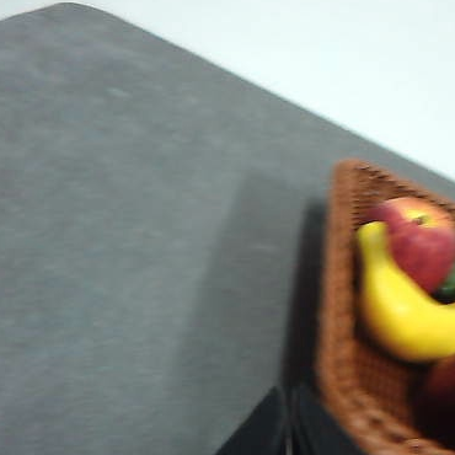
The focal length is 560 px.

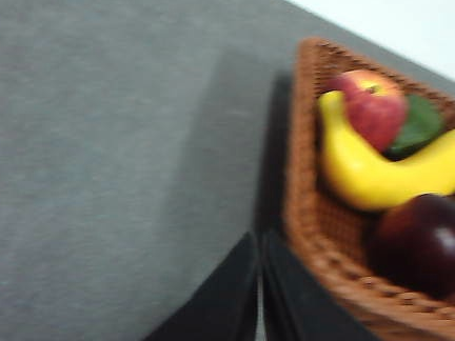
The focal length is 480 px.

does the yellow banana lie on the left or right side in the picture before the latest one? Right.
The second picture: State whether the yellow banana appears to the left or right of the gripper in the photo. Right.
